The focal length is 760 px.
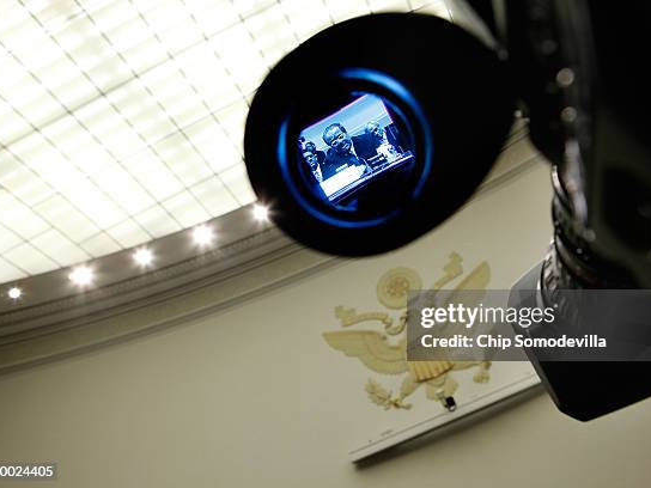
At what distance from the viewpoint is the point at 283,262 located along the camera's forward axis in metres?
8.32

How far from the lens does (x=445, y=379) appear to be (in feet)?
23.1

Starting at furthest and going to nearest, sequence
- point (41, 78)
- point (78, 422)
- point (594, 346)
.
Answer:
1. point (78, 422)
2. point (41, 78)
3. point (594, 346)

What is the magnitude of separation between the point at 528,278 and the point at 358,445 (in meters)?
5.26

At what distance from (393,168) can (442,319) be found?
631 cm

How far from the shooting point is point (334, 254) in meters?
1.14

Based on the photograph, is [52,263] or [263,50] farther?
[52,263]

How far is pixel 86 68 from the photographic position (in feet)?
22.1

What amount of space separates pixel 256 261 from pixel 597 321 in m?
6.95

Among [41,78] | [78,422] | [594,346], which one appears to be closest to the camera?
[594,346]

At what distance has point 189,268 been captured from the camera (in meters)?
8.46

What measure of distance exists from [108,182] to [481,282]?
385cm

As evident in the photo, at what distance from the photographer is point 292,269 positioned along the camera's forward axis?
8243 mm

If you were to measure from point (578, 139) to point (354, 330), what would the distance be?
689cm

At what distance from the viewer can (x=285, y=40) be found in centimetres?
704

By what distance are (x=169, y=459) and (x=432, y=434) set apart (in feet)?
8.70

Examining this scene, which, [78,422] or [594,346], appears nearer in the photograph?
[594,346]

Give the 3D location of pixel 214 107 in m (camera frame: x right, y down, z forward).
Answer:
(-1.06, -1.31, 7.32)

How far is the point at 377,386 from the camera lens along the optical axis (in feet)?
23.8

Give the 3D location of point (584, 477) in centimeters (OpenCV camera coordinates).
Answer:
(212, 191, 618)

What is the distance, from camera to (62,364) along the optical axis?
8601 mm

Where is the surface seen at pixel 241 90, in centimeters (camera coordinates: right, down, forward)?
(-80, -147, 727)
